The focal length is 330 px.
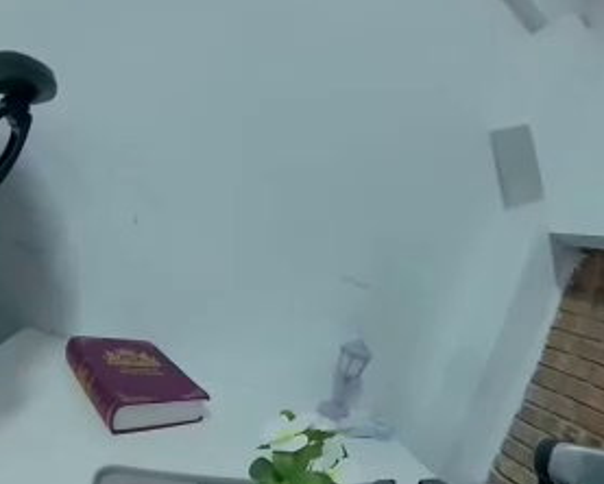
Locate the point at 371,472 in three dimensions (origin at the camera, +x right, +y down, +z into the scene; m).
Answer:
(0.101, 0.394, 0.469)

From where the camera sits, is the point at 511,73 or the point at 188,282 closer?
the point at 188,282

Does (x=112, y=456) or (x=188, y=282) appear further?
(x=188, y=282)

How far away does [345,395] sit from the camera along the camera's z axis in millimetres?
691

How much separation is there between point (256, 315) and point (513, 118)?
0.835 meters

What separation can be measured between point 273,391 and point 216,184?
0.454m

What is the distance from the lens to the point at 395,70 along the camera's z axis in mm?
769

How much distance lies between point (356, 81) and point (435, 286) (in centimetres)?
54.0

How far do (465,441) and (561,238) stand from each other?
63.3 centimetres

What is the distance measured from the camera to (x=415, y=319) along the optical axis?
80.0 cm

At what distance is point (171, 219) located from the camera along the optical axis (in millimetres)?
660

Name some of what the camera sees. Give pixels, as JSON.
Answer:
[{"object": "flower", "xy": [293, 463]}]

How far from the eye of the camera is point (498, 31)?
85.3 centimetres

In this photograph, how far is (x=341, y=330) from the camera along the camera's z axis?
2.466 ft

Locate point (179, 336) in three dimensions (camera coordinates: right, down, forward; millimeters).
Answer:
(-253, 181, 664)

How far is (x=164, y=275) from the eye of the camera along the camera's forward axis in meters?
0.658

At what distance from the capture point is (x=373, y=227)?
0.768 metres
